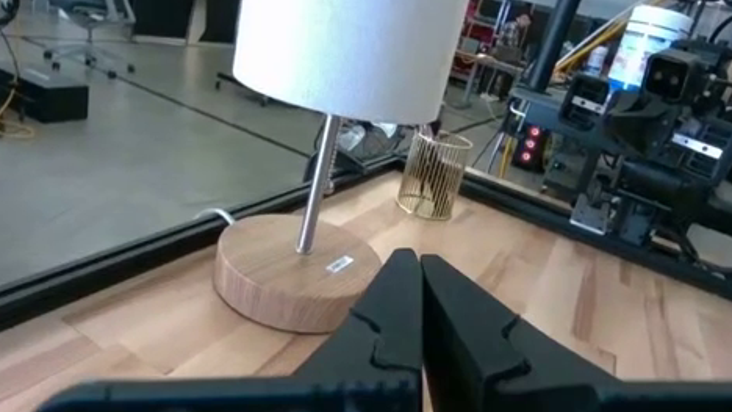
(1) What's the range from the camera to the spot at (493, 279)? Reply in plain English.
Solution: I'd estimate 42.0 centimeters.
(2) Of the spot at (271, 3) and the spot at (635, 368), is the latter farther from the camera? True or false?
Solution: True
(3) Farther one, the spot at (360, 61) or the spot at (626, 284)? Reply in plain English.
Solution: Looks like the spot at (626, 284).
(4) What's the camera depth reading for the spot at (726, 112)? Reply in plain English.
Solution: Depth: 51.5 centimeters.
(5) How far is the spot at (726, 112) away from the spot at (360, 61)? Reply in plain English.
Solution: Looks like 44.2 centimeters.
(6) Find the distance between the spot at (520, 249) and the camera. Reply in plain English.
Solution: It's roughly 47.6 centimeters from the lens.
